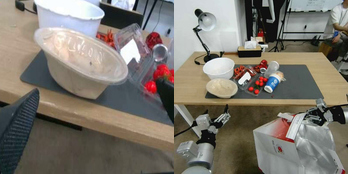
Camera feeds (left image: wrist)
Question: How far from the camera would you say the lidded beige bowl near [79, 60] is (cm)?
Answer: 33.2 centimetres

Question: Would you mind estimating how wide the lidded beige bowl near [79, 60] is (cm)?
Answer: 16.5 centimetres

